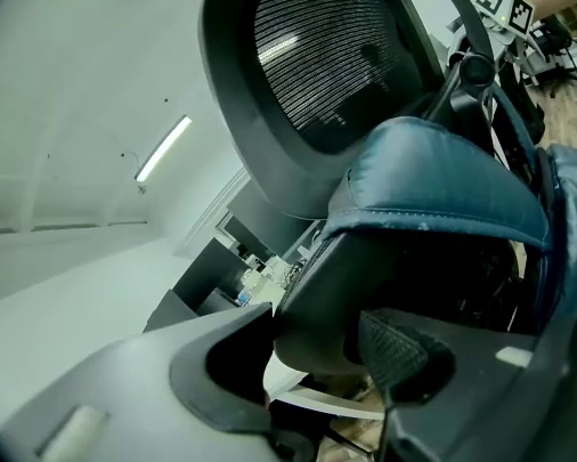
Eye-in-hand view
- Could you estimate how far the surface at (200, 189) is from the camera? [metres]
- 3.02 m.
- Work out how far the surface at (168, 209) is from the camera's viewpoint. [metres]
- 3.06 m.
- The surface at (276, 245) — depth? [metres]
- 0.66 m.
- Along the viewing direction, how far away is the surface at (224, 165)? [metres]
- 2.97 m.
